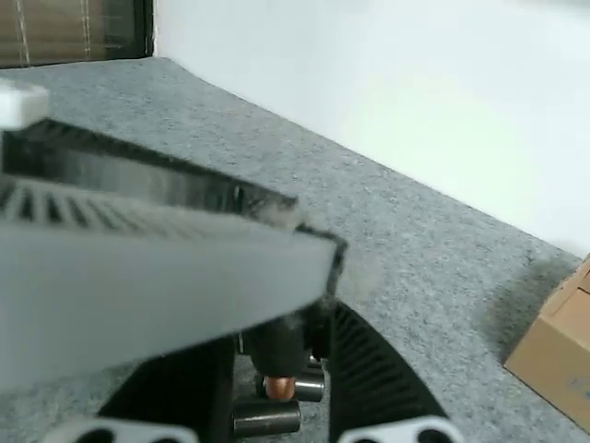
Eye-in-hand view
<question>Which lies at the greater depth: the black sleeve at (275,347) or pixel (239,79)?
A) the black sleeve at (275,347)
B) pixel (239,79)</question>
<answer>B</answer>
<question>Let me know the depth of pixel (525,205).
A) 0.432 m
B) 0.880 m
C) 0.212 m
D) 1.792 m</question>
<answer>A</answer>
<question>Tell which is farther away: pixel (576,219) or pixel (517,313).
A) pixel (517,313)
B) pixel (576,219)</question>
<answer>B</answer>
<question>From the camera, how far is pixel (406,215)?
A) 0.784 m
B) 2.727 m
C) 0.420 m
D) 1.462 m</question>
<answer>C</answer>
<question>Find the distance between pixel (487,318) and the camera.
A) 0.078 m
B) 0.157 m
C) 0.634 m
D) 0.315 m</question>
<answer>D</answer>
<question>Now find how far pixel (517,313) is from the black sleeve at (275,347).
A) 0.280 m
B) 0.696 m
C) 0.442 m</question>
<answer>A</answer>
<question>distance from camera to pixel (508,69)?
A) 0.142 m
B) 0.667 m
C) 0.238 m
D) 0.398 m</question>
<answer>D</answer>
